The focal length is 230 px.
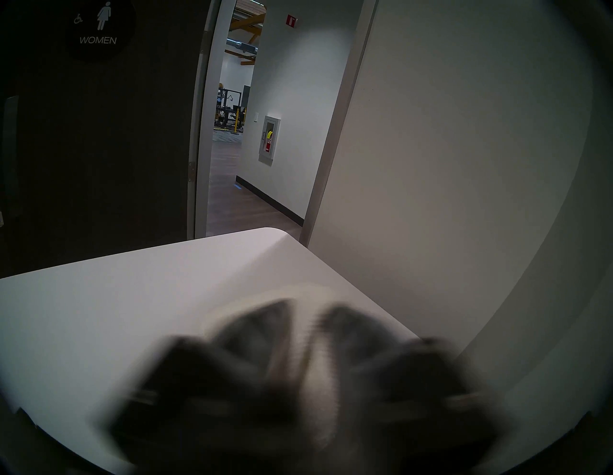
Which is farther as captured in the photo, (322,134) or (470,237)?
(322,134)

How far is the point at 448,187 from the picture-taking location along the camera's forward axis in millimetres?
383

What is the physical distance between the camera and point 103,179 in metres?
0.887

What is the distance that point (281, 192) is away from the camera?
306.9 centimetres

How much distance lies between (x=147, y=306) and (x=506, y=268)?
53.9cm

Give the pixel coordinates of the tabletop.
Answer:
(132, 299)

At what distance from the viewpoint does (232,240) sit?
47.4 cm

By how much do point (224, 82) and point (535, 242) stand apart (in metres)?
4.949

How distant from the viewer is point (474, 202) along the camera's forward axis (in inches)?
14.06

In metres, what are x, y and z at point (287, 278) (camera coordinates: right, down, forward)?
(-0.032, 0.071, 0.417)

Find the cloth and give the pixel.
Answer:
[317, 365]

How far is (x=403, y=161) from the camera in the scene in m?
0.430

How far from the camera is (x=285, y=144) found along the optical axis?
2855 millimetres

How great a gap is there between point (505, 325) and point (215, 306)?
462mm

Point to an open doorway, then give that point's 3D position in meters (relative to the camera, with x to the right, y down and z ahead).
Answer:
(231,150), at (-1.421, -1.707, 4.357)

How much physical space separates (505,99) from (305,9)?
311.6 cm

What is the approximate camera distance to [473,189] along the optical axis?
35.4 centimetres

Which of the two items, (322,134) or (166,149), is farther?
(322,134)

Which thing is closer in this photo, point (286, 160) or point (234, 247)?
point (234, 247)

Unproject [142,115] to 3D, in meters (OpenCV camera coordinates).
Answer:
(-0.708, -0.534, 0.888)
